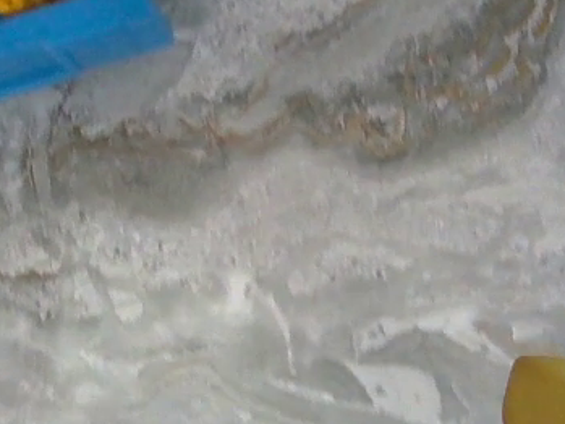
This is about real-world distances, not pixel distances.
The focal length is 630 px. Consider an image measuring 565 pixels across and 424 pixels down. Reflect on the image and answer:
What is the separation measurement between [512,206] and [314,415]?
4.21 inches

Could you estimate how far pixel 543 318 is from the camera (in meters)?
0.240

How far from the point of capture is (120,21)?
0.212 meters

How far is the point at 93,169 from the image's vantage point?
0.264 metres

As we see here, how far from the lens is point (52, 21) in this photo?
0.699 feet

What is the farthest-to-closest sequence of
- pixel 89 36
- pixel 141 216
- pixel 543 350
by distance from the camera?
pixel 141 216
pixel 543 350
pixel 89 36

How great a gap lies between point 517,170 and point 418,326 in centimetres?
6.9

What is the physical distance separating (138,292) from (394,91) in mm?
131

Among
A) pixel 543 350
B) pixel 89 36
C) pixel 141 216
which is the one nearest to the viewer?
pixel 89 36

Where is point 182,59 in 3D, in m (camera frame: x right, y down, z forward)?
(-0.043, -0.066, 0.265)

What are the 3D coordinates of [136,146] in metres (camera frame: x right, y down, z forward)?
(-0.062, -0.028, 0.263)

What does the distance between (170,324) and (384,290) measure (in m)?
0.084

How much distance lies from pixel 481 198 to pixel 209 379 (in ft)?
0.409

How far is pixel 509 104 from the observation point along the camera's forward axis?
0.248 m

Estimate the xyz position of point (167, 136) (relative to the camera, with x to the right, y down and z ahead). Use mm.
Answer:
(-49, -32, 262)

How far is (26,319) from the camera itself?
26.1 centimetres

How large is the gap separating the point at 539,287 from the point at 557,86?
0.076 metres

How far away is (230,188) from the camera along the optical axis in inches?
10.12

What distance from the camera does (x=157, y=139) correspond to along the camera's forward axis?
26.2 cm

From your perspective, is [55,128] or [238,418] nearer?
[238,418]

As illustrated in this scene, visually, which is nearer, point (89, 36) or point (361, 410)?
point (89, 36)

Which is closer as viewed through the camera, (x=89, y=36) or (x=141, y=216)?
(x=89, y=36)

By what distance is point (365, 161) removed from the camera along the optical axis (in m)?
0.252
